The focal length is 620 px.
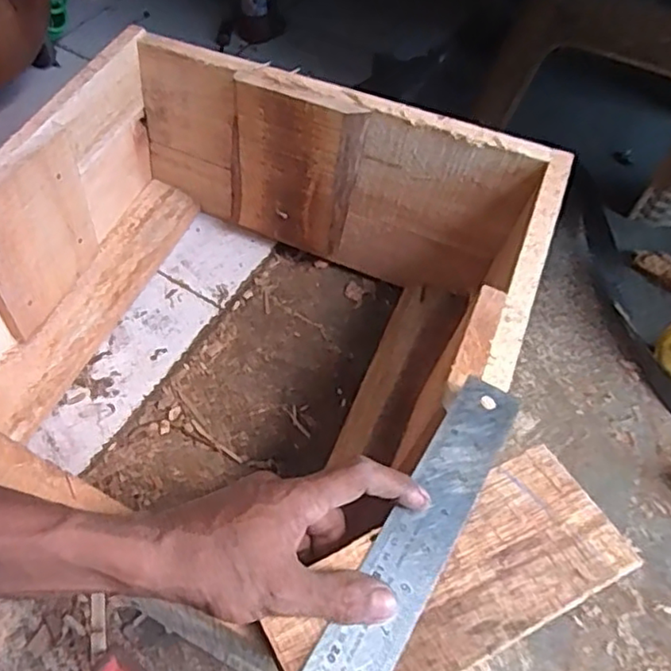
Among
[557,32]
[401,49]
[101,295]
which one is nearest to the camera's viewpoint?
[101,295]

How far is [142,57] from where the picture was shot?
64.1 centimetres

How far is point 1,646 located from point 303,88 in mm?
605

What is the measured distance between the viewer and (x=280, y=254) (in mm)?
816

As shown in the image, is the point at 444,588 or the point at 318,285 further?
the point at 318,285

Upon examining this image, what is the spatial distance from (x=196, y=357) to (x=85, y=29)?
27.34 inches

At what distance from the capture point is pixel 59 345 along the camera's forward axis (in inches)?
25.68

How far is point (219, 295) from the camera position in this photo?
29.94 inches

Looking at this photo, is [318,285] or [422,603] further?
[318,285]

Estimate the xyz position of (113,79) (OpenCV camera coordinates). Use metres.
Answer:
(-0.240, -0.279, 0.613)

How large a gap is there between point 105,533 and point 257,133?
0.475 meters

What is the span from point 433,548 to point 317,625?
0.079 metres

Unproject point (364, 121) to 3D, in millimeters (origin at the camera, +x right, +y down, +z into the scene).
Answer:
(23, -216, 619)

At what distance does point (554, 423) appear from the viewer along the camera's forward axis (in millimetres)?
741

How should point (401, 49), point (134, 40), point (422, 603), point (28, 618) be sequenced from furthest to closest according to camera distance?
point (401, 49) > point (134, 40) > point (28, 618) > point (422, 603)

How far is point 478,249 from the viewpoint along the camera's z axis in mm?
713

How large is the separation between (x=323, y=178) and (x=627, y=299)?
1.342ft

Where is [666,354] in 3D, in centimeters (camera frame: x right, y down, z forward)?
(34.9, 1.5, 78.0)

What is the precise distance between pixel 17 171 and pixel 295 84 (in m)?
0.289

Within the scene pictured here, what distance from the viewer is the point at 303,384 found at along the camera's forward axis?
724 mm

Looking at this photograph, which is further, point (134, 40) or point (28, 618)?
point (134, 40)

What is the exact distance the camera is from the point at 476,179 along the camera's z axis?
638 mm

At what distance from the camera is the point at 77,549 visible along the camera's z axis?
302 millimetres
